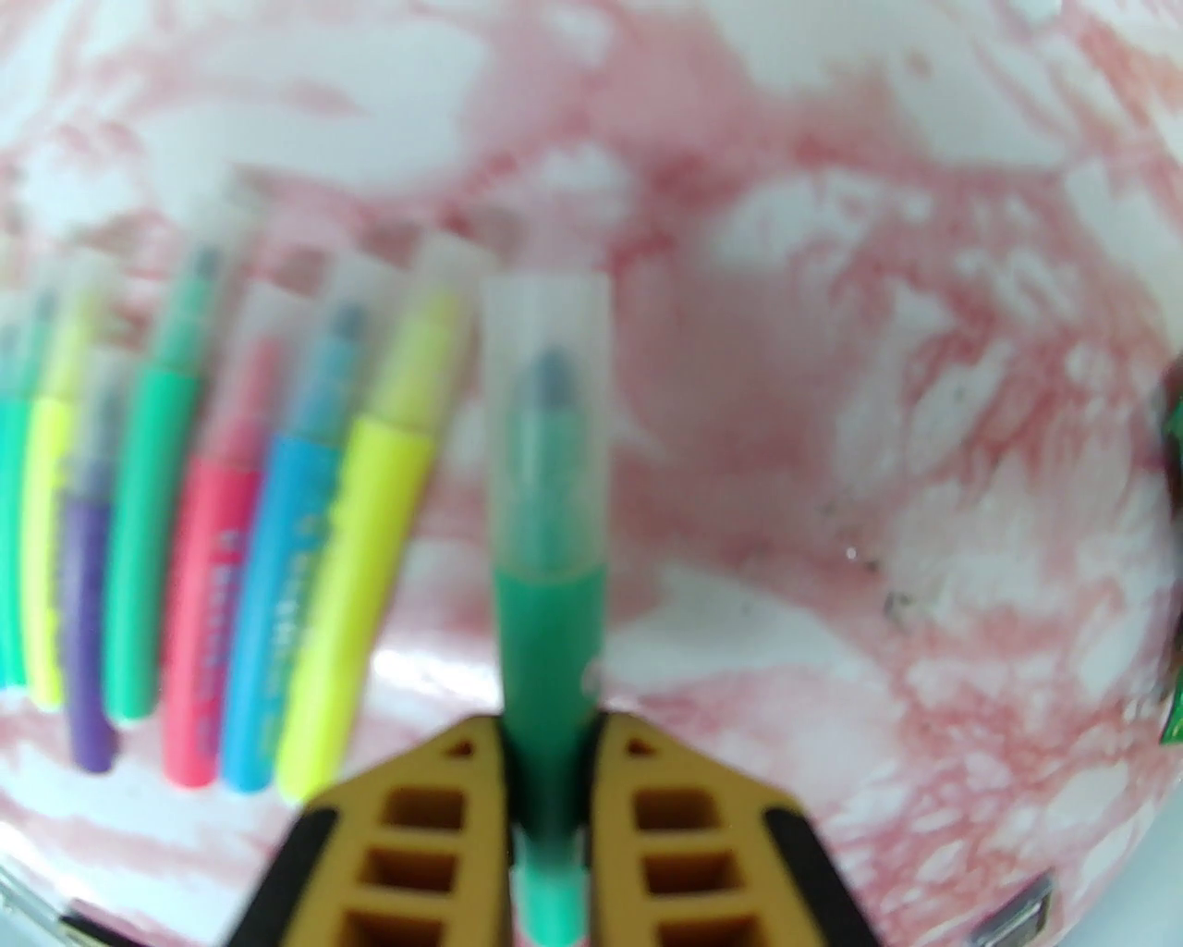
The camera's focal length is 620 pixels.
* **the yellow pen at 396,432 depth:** 10.7 centimeters
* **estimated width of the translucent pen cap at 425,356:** 1.5 centimeters
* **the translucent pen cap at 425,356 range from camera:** 11.4 centimeters
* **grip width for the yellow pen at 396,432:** 1.6 centimeters
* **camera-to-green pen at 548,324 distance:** 6.6 centimeters
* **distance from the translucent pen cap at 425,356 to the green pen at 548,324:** 5.3 centimeters
